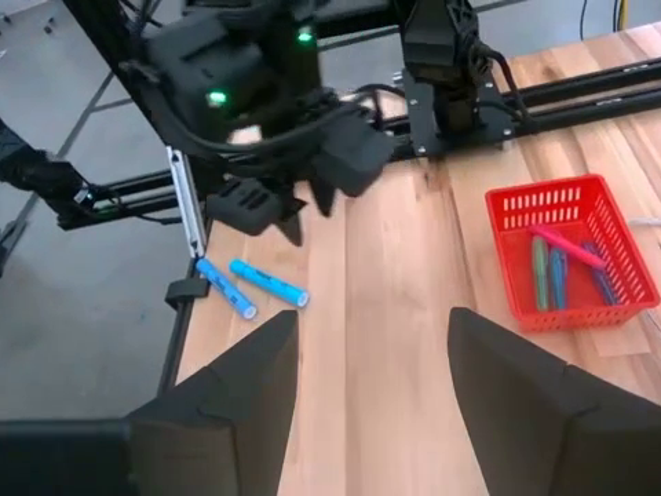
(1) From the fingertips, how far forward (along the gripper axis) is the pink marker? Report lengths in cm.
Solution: 33.8 centimeters
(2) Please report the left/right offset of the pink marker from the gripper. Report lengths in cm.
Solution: 21.6 centimeters to the right
